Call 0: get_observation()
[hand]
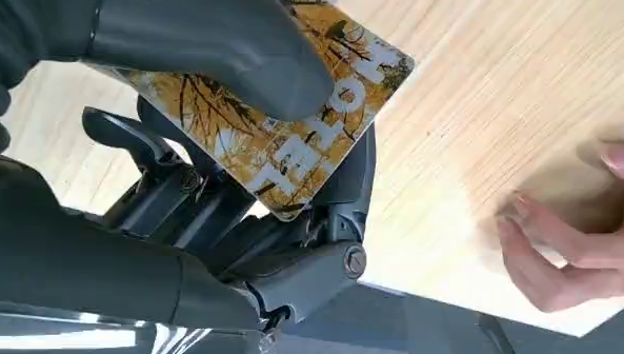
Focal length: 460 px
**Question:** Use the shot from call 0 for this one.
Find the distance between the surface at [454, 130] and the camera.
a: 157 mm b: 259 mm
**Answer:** b: 259 mm

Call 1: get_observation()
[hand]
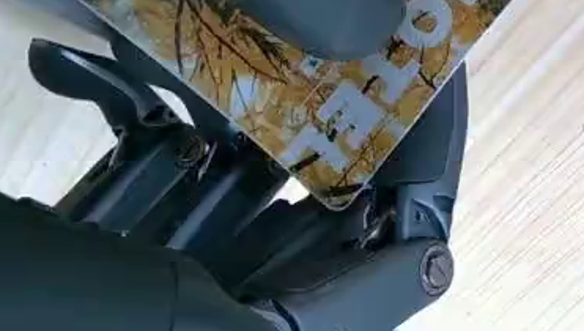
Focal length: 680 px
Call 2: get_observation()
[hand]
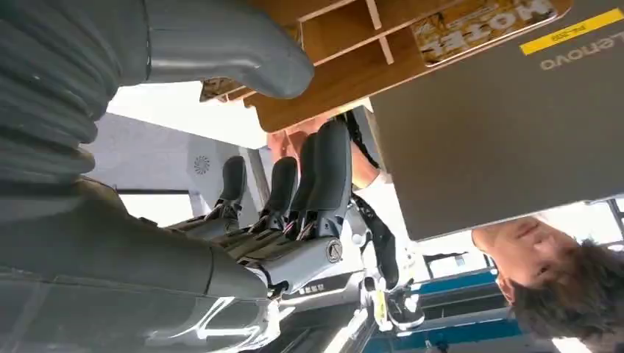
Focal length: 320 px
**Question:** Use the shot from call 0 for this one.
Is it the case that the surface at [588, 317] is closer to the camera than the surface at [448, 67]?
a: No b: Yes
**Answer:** a: No

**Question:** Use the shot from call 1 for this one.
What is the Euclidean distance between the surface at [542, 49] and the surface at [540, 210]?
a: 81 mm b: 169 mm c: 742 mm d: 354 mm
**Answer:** a: 81 mm

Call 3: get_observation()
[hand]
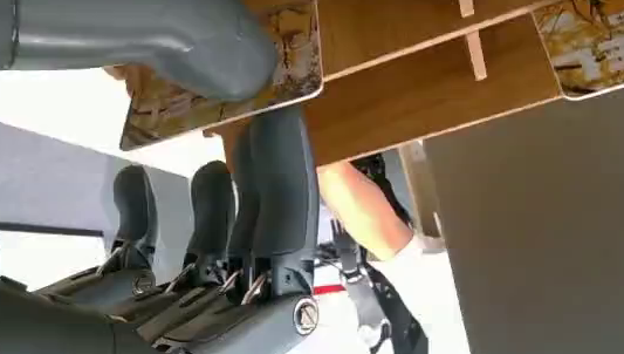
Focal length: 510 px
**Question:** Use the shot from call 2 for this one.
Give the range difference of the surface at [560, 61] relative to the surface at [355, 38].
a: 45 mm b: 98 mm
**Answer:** b: 98 mm

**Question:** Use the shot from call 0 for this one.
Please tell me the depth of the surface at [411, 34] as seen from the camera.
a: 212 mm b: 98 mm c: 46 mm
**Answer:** a: 212 mm

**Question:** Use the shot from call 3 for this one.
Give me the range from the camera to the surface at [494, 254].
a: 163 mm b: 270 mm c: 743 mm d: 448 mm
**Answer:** b: 270 mm

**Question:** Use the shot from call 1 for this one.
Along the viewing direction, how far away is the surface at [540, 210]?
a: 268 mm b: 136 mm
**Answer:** a: 268 mm

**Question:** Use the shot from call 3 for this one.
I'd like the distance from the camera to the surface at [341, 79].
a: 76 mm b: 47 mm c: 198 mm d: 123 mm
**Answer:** c: 198 mm

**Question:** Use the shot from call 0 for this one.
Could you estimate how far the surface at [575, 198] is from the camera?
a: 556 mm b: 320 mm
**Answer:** b: 320 mm

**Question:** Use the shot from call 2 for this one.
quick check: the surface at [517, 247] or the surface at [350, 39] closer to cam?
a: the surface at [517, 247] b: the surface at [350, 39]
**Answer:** b: the surface at [350, 39]

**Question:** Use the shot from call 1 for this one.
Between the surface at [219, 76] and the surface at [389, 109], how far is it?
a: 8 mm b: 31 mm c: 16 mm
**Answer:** b: 31 mm

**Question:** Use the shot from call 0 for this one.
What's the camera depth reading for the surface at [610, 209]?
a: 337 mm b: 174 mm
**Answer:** a: 337 mm

